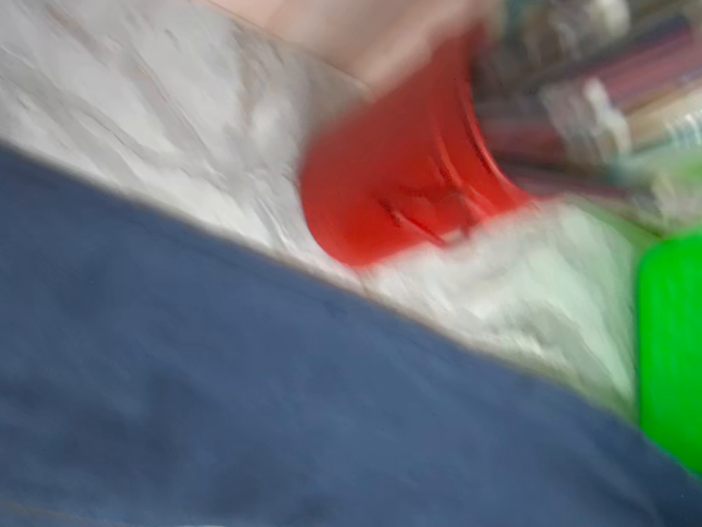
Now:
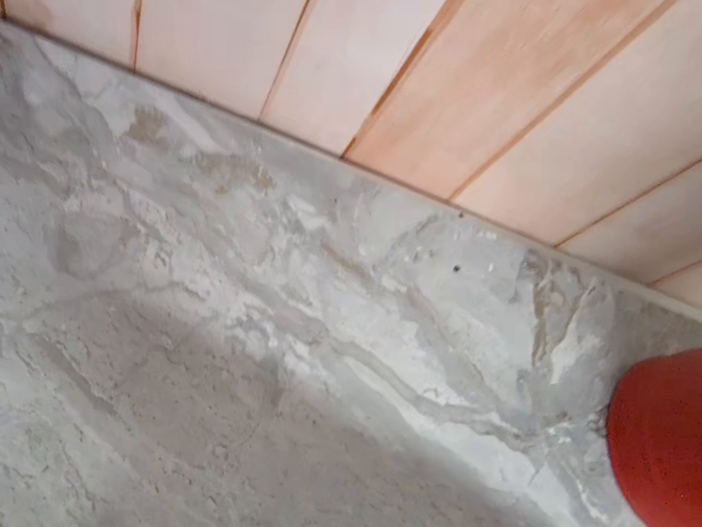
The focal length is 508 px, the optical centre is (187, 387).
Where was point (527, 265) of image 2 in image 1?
[232, 36]
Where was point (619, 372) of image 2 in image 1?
[306, 132]
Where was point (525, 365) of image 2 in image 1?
[230, 122]
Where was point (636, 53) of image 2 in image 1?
out of view
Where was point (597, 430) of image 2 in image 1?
[287, 176]
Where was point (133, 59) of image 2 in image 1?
out of view
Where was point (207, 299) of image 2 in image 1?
out of view
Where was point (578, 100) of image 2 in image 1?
out of view
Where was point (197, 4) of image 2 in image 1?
out of view
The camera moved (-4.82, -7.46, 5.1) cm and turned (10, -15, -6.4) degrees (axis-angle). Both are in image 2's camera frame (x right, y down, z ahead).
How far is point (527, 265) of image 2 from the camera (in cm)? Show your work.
Match in image 1: (232, 36)
Lens distortion: small, but non-square pixels can throw off triangulation
Estimated depth ≈ 25.9 cm
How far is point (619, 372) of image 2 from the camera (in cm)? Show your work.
Match in image 1: (306, 132)
Lens distortion: small, but non-square pixels can throw off triangulation
Estimated depth ≈ 25.8 cm
